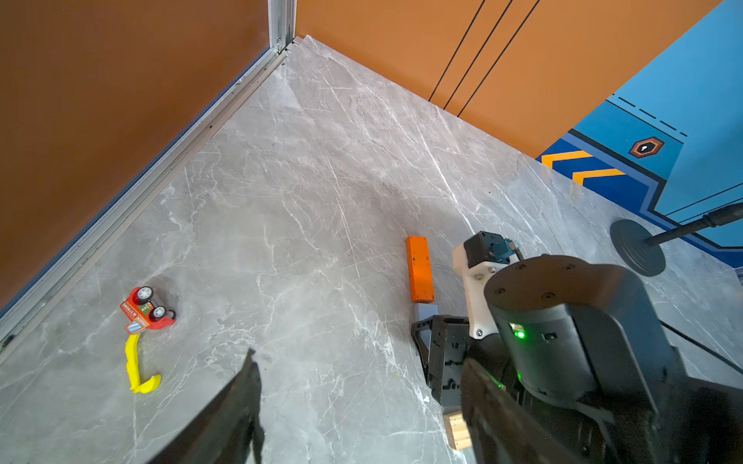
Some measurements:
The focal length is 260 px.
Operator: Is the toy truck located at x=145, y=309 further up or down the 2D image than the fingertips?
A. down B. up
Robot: B
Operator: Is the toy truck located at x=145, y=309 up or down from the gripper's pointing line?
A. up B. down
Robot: B
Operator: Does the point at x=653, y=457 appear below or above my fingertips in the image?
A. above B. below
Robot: B
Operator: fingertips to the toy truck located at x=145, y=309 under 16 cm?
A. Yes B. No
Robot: B
